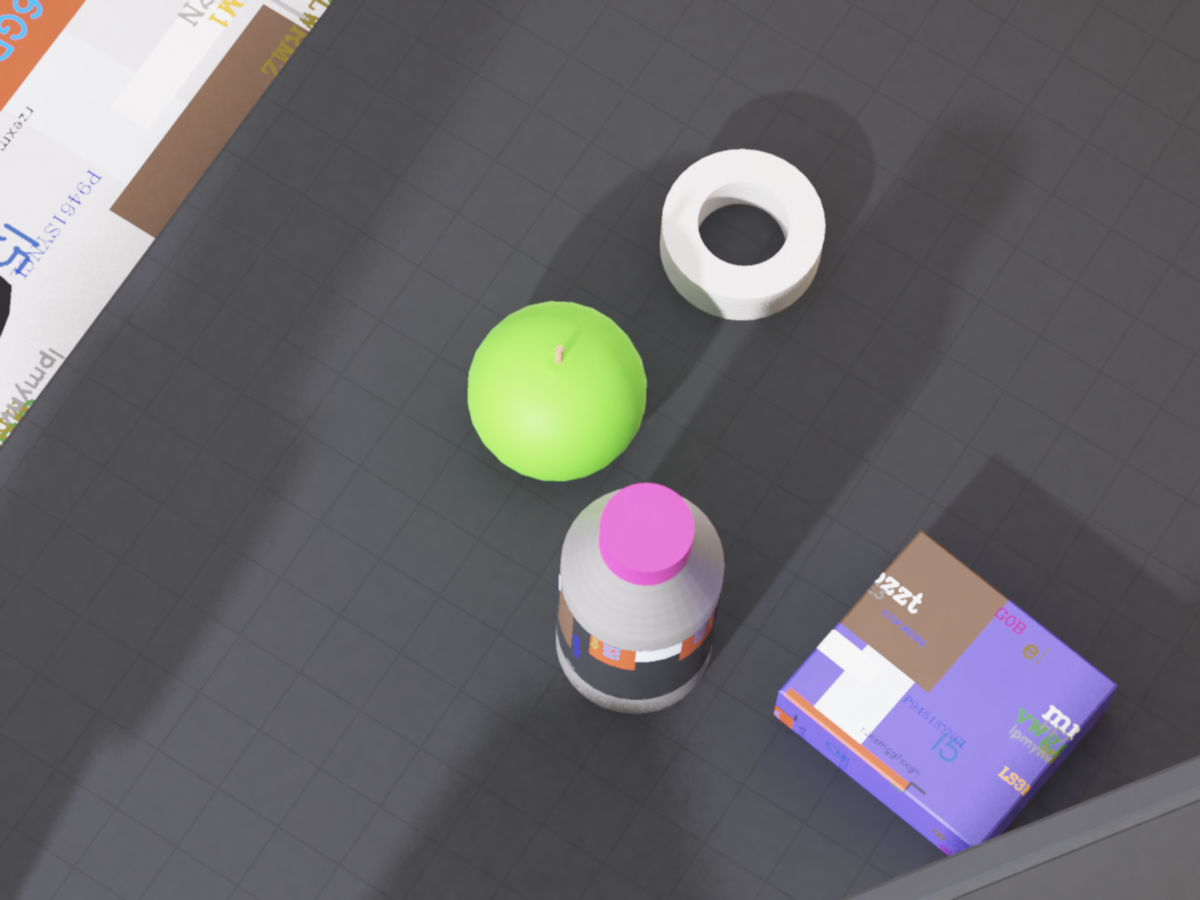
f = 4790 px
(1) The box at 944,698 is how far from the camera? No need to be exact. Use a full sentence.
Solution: The estimated depth of the box at 944,698 from the camera is 1.6 m.
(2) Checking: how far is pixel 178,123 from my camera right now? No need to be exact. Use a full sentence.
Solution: The range from the camera to pixel 178,123 is 2.4 m.
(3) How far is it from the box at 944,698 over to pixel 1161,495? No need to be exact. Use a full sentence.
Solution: The direct distance between the box at 944,698 and pixel 1161,495 works out to 0.1 m.
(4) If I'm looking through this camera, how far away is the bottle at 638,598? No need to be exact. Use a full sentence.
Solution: Looking through the camera, the bottle at 638,598 is about 1.5 m away.
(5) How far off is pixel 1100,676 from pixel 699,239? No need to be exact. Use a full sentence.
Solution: A straight line from pixel 699,239 to pixel 1100,676 would be 0.2 m long.
